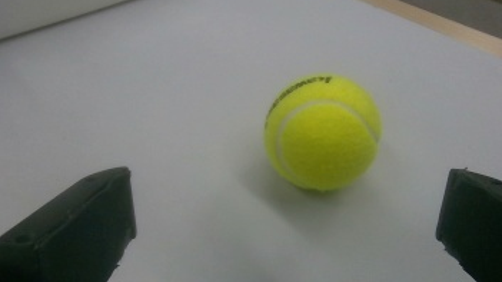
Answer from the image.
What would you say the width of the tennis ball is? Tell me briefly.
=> The tennis ball: about 0.062 m.
